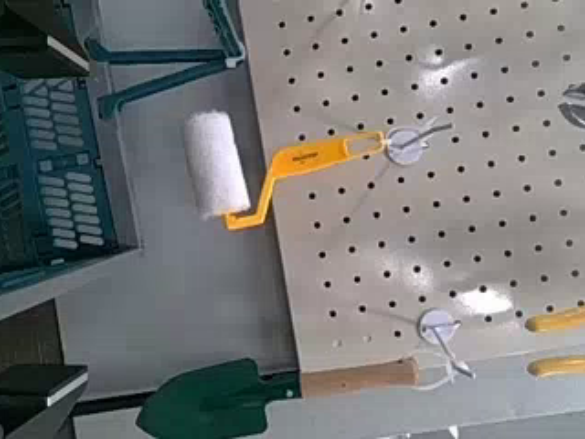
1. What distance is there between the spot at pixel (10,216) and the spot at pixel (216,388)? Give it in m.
0.224 m
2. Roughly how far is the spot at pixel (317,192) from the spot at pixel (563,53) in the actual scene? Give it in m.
0.269 m
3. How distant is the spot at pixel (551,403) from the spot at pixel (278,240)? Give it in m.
0.321 m
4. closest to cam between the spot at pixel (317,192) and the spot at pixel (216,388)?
the spot at pixel (216,388)
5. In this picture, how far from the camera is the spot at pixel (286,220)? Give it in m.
0.388 m
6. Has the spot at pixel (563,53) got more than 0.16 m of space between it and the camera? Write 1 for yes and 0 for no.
1
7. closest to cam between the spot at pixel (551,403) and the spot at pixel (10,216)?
the spot at pixel (10,216)
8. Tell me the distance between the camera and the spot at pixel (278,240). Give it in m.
0.387 m
